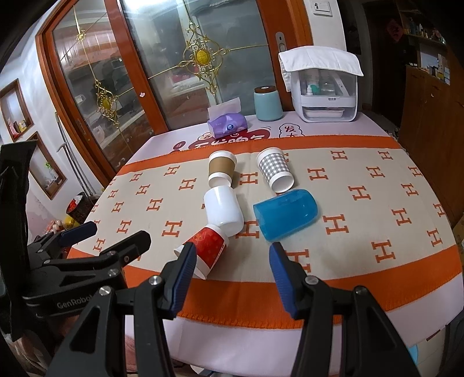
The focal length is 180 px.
**Question:** Which side of the image, left or right, is farther from the cloth near (x=305, y=56)? Format: JSON
**Answer:** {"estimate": "left"}

**Question:** Zoomed in at the bottom of this image and scrolling up, which of the teal canister or the white cup near (x=221, y=203) comes into view first? Format: JSON
**Answer:** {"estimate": "the white cup"}

